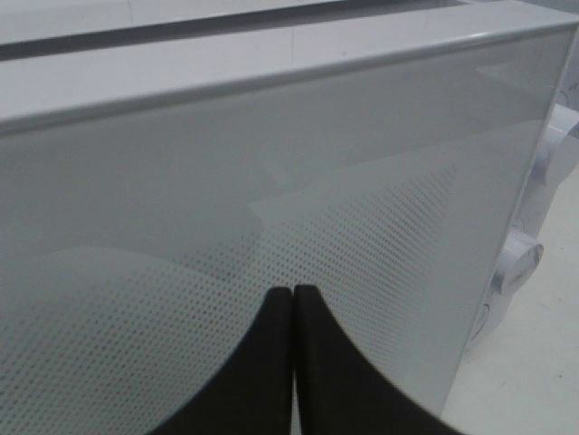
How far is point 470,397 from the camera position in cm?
30.4

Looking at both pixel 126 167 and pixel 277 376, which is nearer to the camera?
pixel 277 376

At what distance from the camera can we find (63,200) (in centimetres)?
10.0

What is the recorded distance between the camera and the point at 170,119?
10.3 centimetres

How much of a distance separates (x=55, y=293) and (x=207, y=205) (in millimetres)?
41

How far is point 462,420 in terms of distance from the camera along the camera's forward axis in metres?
0.292

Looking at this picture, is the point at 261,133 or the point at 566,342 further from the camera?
the point at 566,342

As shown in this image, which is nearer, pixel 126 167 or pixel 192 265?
pixel 126 167

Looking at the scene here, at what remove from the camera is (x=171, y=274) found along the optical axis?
121mm

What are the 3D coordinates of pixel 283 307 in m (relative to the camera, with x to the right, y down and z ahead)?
(-0.001, 0.025, 0.103)

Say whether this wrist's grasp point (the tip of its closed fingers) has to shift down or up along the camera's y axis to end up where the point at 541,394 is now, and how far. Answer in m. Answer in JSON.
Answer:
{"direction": "down", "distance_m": 0.102}

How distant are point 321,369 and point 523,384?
0.979 feet

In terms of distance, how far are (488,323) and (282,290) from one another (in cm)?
28.4

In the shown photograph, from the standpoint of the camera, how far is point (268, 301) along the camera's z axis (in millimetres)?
107

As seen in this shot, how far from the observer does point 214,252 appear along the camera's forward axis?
0.125 meters

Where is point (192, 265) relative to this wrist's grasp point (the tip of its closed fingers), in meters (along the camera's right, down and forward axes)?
(-0.026, -0.013, 0.003)

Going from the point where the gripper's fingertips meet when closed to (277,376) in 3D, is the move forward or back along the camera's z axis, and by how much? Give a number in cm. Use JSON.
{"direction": "back", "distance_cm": 4.3}

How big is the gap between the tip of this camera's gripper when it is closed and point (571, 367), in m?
0.301

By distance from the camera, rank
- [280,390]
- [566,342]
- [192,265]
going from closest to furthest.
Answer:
[280,390] < [192,265] < [566,342]

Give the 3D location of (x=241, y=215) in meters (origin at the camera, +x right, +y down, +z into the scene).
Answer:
(-0.013, 0.005, 0.124)

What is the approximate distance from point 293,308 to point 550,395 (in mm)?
290

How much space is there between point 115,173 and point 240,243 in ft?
0.134

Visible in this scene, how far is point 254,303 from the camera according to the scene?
5.55 inches

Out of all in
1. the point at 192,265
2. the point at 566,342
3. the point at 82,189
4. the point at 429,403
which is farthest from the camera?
the point at 566,342

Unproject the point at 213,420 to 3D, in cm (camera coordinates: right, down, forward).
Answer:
(-1.1, 3.2, 6.5)

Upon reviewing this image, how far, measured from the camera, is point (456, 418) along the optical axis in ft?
0.959

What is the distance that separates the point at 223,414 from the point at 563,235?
1.534ft
